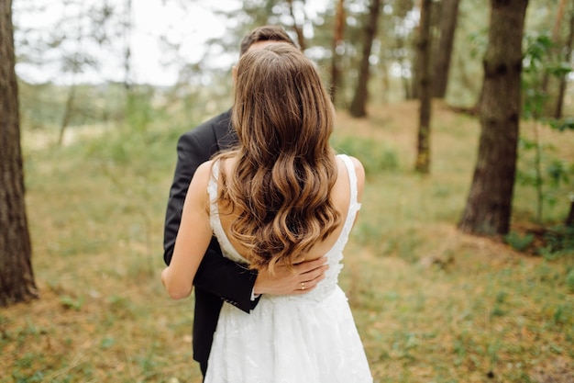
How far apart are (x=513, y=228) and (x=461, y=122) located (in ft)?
34.9

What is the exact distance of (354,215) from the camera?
1.67 meters

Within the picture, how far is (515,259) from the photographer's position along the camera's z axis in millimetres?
4723

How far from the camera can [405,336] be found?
11.4 ft

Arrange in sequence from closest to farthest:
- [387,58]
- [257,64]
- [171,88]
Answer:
[257,64], [171,88], [387,58]

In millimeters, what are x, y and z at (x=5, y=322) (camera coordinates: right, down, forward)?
(-2119, 986, 2992)

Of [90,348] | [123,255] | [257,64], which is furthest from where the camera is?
[123,255]

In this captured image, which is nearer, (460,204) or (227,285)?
(227,285)

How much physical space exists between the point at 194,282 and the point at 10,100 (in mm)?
2450

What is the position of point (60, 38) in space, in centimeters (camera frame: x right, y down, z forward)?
(-553, -373, 970)

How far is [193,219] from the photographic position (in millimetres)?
1435

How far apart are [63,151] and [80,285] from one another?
868cm

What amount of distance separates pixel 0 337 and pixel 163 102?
1263 centimetres

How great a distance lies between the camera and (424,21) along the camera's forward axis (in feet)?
33.5

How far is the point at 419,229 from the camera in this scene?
607 cm

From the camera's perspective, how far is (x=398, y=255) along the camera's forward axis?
5453mm

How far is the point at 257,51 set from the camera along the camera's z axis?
1.46 m

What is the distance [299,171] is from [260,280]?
478 millimetres

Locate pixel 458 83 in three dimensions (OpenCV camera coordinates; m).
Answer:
(11.88, -7.47, 27.50)

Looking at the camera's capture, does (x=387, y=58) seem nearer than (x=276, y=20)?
No

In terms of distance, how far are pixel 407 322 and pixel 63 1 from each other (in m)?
10.3

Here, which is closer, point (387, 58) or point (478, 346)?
point (478, 346)

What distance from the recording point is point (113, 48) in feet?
35.9
